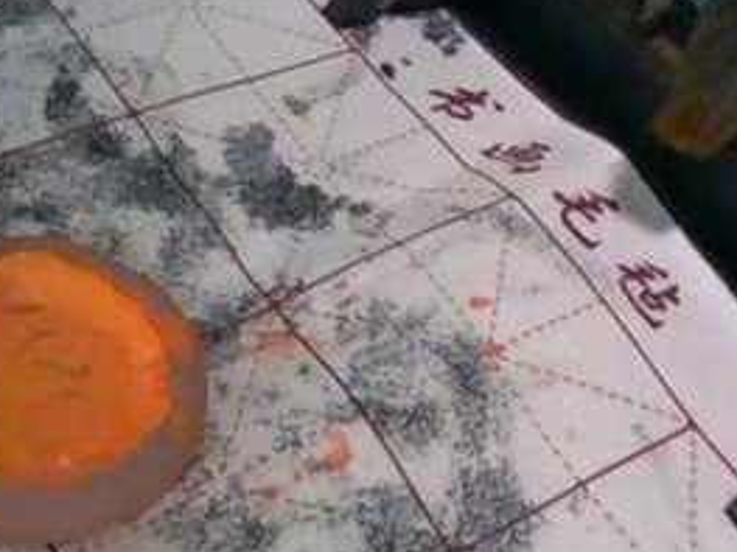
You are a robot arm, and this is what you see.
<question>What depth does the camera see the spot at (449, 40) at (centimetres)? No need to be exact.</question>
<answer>46cm</answer>
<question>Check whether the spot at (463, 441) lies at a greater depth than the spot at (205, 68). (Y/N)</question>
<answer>N</answer>
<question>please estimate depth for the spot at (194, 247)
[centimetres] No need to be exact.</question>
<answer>36cm</answer>
